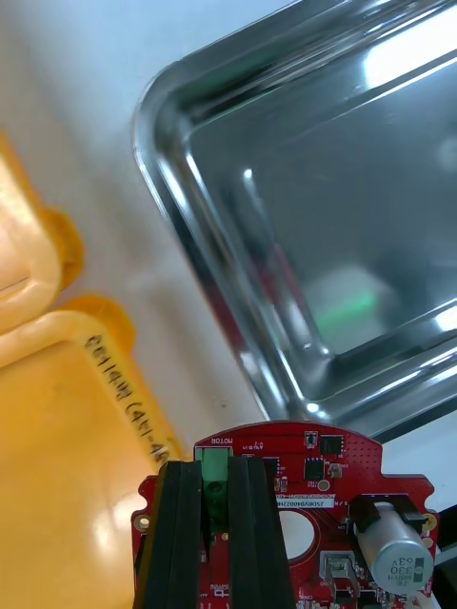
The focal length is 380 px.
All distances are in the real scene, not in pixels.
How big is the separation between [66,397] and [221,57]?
22.8 centimetres

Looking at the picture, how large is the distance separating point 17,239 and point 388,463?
0.968 ft

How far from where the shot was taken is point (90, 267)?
23.8 cm

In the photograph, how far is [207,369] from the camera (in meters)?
0.258

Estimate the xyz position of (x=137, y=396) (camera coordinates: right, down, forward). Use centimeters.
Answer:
(-4.1, 5.1, 18.7)

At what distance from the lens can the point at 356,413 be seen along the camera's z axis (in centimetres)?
25.9

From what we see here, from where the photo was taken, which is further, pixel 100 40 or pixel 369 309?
pixel 369 309

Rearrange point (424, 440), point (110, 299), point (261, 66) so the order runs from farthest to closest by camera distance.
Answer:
point (424, 440)
point (110, 299)
point (261, 66)

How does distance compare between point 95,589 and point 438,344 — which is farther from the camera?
point 95,589

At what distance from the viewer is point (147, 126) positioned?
0.628 ft

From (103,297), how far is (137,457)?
12.0 centimetres

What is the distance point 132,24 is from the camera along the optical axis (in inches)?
8.19

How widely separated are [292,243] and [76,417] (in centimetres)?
18.9

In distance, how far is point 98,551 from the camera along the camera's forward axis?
0.286 metres

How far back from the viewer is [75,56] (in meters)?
0.210

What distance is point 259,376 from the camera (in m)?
0.256

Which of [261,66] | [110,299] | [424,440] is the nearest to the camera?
[261,66]

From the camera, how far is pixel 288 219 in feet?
0.776

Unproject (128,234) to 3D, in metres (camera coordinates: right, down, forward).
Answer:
(-0.057, -0.038, 0.234)

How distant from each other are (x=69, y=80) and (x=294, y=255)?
169 millimetres

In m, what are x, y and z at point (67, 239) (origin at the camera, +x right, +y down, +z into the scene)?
(-0.094, -0.035, 0.230)

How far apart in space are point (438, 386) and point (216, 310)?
0.164 metres

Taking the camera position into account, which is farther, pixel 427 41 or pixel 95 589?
pixel 95 589
